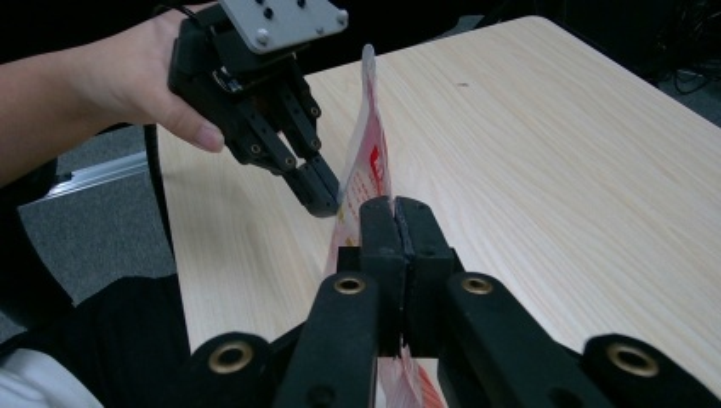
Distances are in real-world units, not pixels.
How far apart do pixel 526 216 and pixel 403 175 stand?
12.6cm

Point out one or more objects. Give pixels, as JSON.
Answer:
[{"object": "bag", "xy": [366, 170]}]

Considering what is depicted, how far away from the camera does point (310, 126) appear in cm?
24.7

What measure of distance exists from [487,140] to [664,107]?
231 mm

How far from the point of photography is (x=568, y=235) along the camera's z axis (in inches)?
13.41

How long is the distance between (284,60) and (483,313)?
7.99 inches

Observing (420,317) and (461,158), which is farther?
(461,158)

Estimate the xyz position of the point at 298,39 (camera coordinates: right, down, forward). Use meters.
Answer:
(-0.032, -0.085, 0.192)

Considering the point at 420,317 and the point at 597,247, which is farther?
the point at 597,247

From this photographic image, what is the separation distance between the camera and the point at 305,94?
246 mm

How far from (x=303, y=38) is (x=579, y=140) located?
354 millimetres

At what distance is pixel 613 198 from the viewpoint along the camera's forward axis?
1.199ft

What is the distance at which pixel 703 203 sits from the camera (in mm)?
360

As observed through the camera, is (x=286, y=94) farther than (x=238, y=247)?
No

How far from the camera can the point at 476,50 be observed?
526 mm

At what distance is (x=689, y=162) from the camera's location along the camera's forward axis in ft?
1.286

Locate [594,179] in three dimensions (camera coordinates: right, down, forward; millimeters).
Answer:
(242, -25, 380)

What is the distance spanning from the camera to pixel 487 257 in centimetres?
32.9
